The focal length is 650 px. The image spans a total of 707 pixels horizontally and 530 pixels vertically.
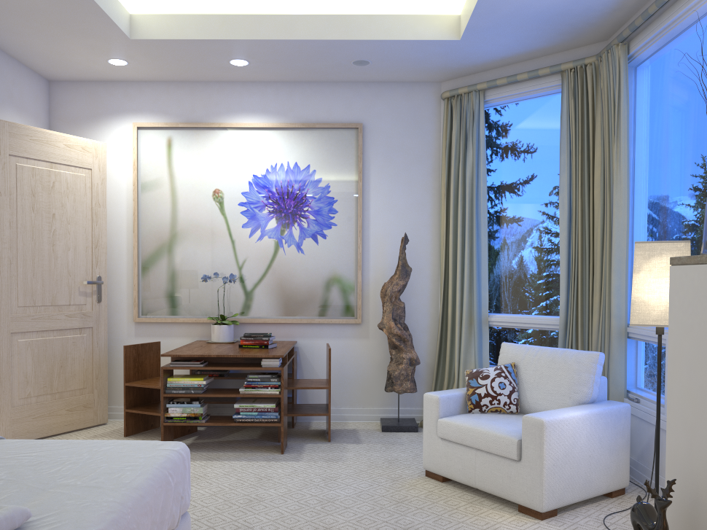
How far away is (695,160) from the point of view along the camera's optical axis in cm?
306

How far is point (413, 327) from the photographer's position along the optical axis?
15.6 ft

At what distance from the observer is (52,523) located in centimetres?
138

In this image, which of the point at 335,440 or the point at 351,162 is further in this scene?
the point at 351,162

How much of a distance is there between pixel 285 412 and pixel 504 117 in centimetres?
249

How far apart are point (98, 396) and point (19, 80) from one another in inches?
87.0

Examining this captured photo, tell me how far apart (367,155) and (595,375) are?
2.38 metres

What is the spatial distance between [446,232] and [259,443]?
6.45 feet

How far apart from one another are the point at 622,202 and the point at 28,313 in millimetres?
3657

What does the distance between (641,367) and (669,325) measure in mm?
1456

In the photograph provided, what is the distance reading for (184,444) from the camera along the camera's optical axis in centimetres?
215

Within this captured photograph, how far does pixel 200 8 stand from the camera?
4078mm

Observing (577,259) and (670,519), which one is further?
(577,259)

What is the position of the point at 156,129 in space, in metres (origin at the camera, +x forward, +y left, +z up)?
(4.79, 1.45, 0.99)

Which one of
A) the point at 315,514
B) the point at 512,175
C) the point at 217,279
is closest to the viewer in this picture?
the point at 315,514

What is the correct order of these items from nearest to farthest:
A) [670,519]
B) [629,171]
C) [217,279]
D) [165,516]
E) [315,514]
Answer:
[165,516] < [670,519] < [315,514] < [629,171] < [217,279]

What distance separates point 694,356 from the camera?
6.37 ft

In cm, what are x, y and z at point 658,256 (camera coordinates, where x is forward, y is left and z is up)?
(241, -113, 3)

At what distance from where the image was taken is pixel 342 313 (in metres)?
4.75

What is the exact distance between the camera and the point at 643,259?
7.98 feet

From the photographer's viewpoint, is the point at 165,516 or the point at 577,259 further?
the point at 577,259

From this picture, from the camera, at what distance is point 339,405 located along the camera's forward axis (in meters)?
4.75

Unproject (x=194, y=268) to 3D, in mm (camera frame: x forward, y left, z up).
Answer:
(4763, 1176, -28)
